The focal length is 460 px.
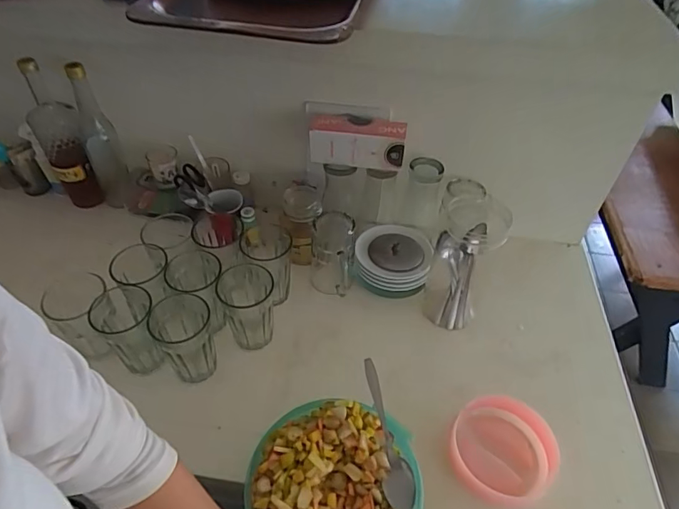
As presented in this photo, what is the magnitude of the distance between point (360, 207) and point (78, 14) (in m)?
0.540

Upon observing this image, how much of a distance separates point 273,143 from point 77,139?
0.350m

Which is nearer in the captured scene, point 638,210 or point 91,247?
point 91,247

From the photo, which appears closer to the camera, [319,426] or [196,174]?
[319,426]

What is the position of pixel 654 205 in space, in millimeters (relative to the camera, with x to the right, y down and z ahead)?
(974, -151, 1446)

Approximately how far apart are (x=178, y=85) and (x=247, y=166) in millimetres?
180

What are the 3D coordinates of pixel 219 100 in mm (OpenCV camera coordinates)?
(-199, -255, 763)

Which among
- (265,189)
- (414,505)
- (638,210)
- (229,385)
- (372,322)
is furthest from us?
(638,210)

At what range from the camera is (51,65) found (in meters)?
0.741

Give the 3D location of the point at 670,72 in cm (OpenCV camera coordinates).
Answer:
(47.0, -25.9, 66.5)

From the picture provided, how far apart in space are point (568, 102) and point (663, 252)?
0.795 metres

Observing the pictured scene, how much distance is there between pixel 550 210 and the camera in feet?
2.896

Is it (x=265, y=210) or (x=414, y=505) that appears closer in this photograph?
(x=414, y=505)

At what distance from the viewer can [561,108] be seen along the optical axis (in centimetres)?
73.6

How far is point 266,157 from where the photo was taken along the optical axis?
838 millimetres

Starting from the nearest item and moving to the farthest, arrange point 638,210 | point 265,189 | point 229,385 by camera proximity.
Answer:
point 229,385 < point 265,189 < point 638,210

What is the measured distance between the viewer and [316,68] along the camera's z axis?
696 mm

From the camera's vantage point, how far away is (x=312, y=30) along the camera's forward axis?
22.88 inches

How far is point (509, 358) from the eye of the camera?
734mm

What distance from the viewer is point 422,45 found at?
65.8 cm

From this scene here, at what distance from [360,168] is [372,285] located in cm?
19.5

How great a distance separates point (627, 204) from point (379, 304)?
3.726 ft

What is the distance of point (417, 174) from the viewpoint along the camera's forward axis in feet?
2.553
